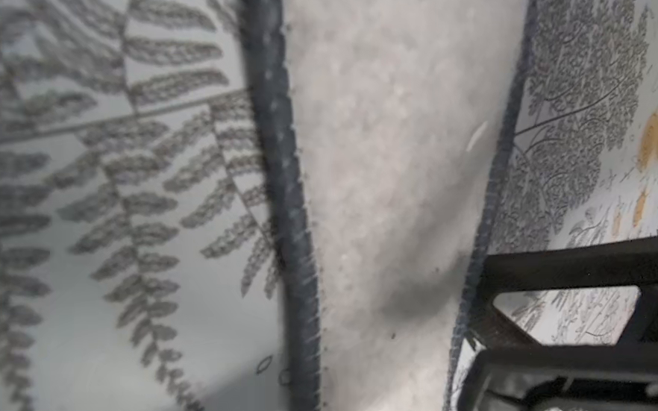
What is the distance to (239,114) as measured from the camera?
0.278 feet

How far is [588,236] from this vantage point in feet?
0.769

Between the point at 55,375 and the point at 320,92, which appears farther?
the point at 320,92

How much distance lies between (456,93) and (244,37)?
0.192 feet

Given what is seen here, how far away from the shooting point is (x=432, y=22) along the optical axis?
0.359 feet

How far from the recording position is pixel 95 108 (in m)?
0.069

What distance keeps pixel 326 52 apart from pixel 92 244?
0.164 feet

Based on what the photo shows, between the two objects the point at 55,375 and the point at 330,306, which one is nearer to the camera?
the point at 55,375

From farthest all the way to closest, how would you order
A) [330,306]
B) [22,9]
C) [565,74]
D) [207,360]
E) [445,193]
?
[565,74] → [445,193] → [330,306] → [207,360] → [22,9]

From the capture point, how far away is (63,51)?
2.57 inches

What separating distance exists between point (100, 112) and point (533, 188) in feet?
0.482

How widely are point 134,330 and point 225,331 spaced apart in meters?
0.017

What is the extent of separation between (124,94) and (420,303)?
0.089 m

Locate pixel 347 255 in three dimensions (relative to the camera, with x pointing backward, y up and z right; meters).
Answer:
(-0.107, -0.011, 0.004)

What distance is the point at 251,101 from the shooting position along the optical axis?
0.281 ft

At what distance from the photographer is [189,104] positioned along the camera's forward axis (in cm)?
7.8

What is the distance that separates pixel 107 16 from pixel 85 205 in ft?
0.074

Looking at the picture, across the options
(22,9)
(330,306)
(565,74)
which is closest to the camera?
(22,9)

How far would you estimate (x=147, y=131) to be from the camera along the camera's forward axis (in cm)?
7.4

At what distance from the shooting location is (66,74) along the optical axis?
0.066 m

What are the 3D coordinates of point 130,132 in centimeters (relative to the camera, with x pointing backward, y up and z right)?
(-7.2, 0.9, -2.7)

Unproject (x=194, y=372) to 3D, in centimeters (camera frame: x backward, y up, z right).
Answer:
(-8.5, -2.7, -2.3)

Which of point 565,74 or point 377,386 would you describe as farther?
point 565,74
